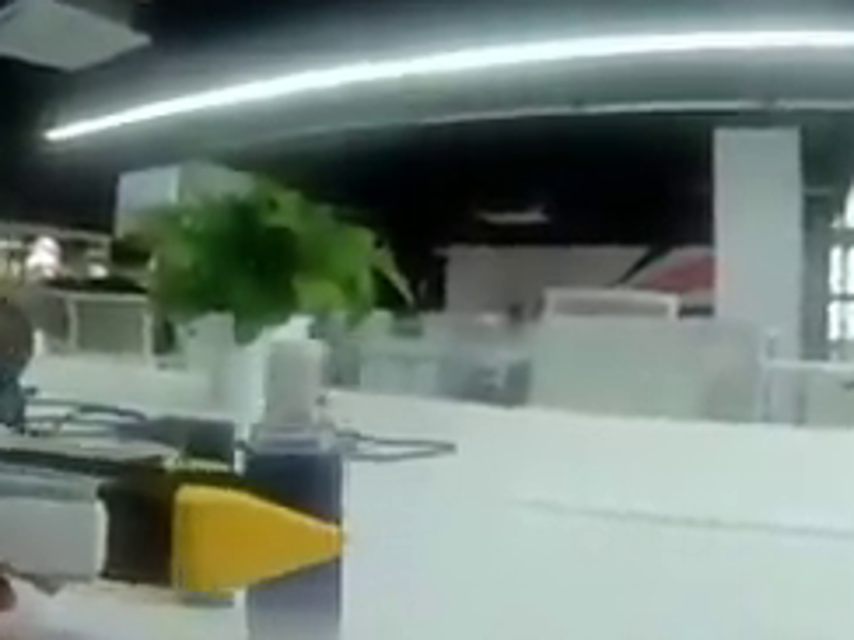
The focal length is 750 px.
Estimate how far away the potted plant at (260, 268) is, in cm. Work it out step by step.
True span ≈ 26.0 cm
Endpoints: (181, 332), (334, 210)
Span in the image = √((334 - 181)² + (332 - 210)²) = 196 px
Distance = focal length · true span / span in the image = 750 · 26.0 / 196 = 99.5 cm
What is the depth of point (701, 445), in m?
0.767
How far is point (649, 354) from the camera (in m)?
1.527
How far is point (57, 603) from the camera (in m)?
0.277
